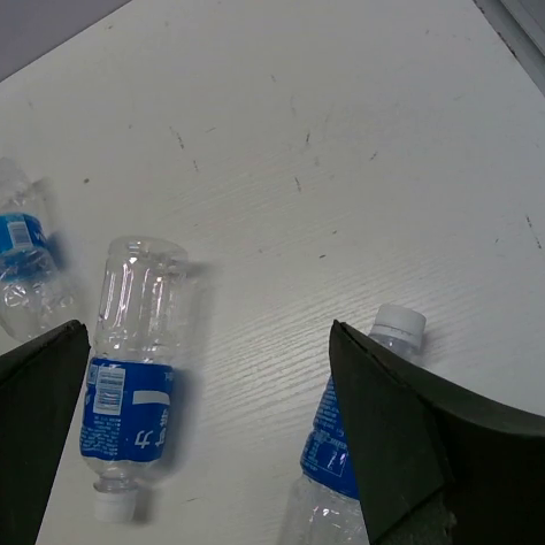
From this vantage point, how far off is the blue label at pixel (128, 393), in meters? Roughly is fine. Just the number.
0.32
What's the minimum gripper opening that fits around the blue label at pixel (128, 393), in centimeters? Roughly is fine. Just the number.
6
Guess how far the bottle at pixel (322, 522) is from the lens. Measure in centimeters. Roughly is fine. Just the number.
30
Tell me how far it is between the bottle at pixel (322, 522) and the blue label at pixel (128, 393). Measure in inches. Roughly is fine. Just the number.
6
